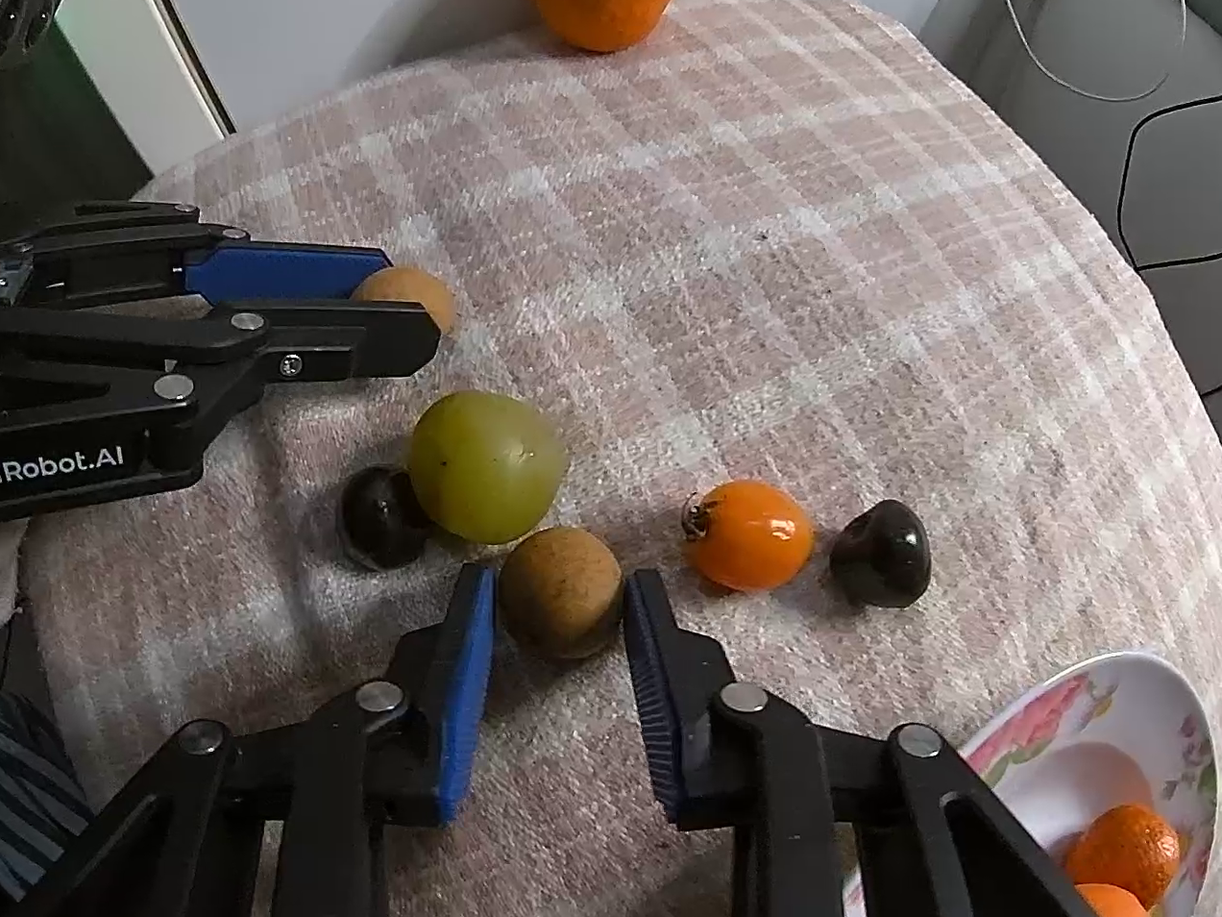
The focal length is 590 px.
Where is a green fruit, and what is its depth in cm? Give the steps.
Pixel: (487, 458)
Endpoints: (411, 439), (556, 493)
Size in the image = sqrt((556 - 411)^2 + (493 - 439)^2) = 155 px
Physical size ≈ 3.3 cm
Distance = focal length * physical size / size in the image = 590 * 3.3 / 155 = 12.6 cm
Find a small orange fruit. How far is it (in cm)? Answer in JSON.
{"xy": [748, 532], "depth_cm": 11.7}
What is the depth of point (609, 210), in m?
0.174
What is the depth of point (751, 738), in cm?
6.9
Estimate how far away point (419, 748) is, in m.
0.070
